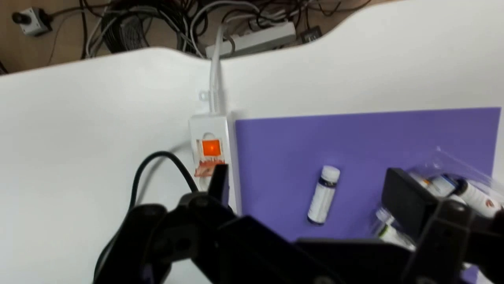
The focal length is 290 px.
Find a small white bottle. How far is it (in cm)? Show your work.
Pixel: (323, 195)
Edges: (315, 224), (332, 166)
Apparent size = √((332 − 315)² + (224 − 166)²) = 60 px
True size ≈ 8.2 cm
Depth = focal length × true size / apparent size = 290 × 8.2 / 60 = 39.6 cm
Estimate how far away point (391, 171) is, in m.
0.153
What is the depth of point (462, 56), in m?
0.344
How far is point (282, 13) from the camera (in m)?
1.004
